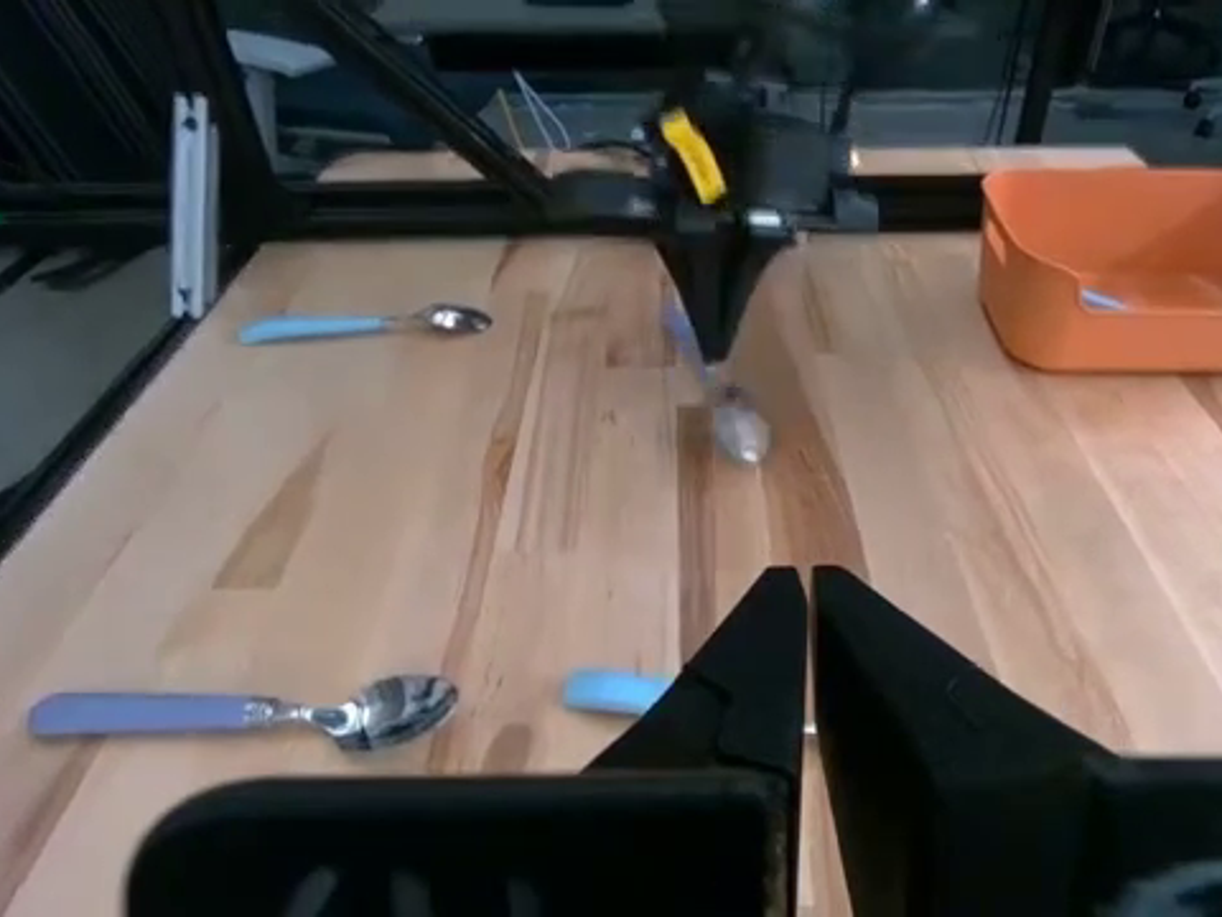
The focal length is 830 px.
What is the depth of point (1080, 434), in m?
0.463
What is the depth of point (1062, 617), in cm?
36.5
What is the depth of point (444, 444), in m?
0.449
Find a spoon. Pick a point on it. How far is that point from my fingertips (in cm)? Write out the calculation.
Where the fingertips would meet: at (810, 600), depth ~ 10.9 cm
Spoon: at (400, 704), depth ~ 31.4 cm
Forward = object depth - fingertip depth = 31.4 - 10.9 = 20.5 cm
Right of the fingertips ~ -13.6 cm
Down from the fingertips ~ 7.5 cm
Distance = sqrt(forward**2 + right**2 + down**2) = sqrt(20.5**2 + (-13.6)**2 + 7.5**2) = 25.7 cm
